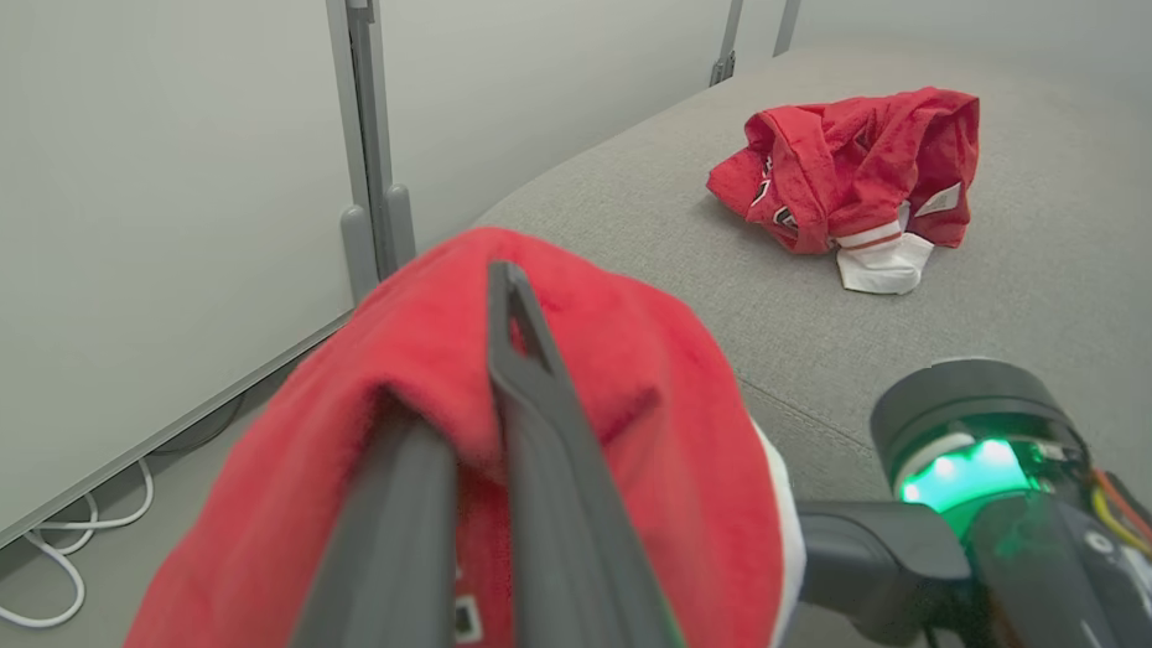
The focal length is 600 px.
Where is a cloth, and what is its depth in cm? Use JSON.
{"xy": [850, 176], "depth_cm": 45.3}
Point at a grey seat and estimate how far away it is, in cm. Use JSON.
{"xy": [1048, 294], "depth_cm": 44.7}
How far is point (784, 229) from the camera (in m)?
0.478
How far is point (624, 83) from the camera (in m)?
1.226
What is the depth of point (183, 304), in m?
0.669
